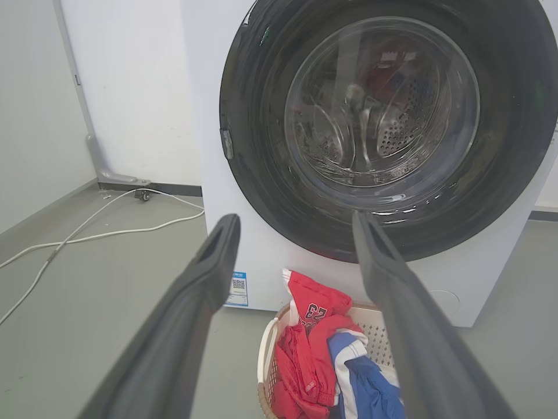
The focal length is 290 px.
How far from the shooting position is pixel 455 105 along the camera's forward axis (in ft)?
1.387

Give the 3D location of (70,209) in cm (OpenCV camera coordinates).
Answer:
(-81.6, -0.2, 118.9)

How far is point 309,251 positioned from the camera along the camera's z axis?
58.2 centimetres

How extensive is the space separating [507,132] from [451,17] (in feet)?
0.599

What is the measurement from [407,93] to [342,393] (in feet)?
1.581

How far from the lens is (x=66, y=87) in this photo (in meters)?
1.060

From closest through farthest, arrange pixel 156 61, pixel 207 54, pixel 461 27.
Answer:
pixel 461 27 < pixel 207 54 < pixel 156 61

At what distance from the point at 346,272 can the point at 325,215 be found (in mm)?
161

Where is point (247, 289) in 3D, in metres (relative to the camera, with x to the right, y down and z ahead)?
(-0.071, 0.183, 0.668)

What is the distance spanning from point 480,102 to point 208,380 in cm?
69.5

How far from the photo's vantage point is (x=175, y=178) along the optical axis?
126.7cm

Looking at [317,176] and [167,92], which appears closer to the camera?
[317,176]

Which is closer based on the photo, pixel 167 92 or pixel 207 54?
pixel 207 54

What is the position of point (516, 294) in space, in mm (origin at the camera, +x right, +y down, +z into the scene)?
(677, 246, 741)

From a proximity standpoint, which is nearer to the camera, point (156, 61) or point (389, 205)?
point (389, 205)

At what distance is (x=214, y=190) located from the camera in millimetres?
549

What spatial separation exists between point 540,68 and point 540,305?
70.4 cm

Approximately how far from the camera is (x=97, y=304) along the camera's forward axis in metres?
0.778

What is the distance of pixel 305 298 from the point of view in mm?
548

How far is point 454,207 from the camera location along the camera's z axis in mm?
448

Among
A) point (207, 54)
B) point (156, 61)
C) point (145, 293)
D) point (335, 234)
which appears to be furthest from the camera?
point (156, 61)

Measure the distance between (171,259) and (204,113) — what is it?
1.906ft

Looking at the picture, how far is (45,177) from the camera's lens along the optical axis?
3.383 ft
